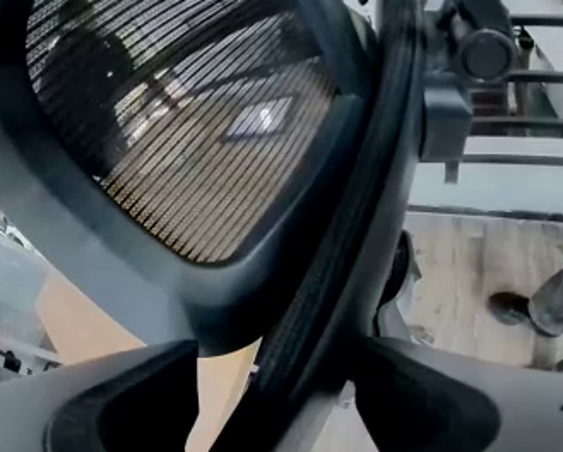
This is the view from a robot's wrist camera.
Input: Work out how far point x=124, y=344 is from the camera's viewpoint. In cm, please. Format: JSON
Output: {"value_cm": 46.7}
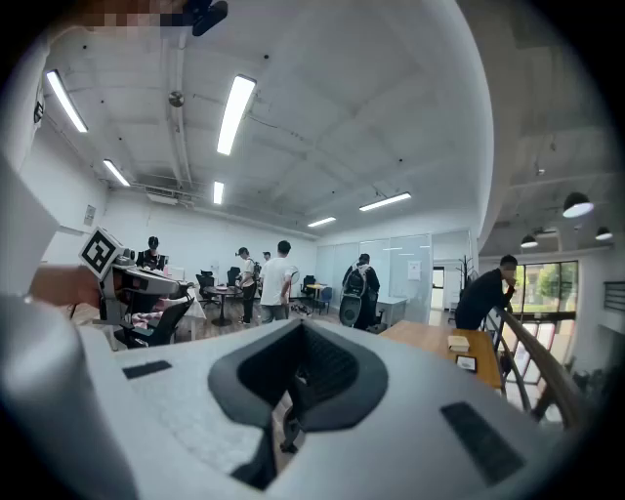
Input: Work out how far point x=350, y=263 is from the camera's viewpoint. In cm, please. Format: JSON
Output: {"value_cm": 486.4}
